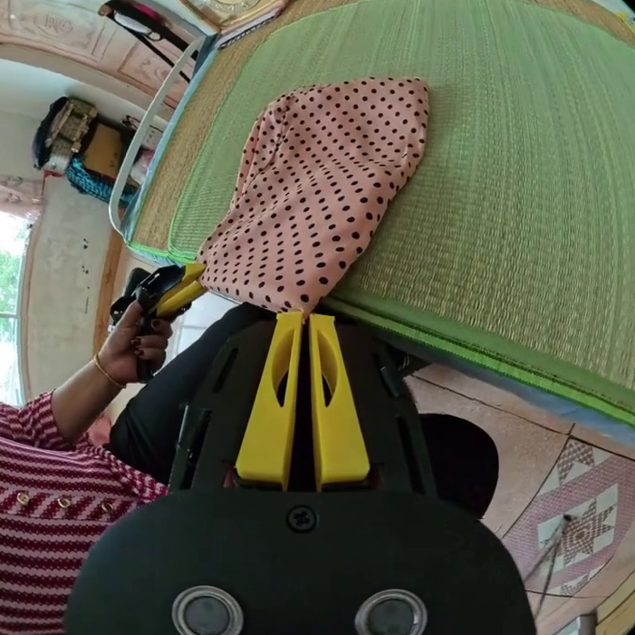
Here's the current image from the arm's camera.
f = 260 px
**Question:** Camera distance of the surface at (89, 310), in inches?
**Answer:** 93.0 inches.

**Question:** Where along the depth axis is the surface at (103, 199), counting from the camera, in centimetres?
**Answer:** 195.9 centimetres.

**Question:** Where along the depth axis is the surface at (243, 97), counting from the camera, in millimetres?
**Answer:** 493 millimetres.

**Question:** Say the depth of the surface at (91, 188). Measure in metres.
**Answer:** 1.647 metres.

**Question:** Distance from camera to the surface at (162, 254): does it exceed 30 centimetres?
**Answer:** Yes.

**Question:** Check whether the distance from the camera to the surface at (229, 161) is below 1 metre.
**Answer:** Yes.

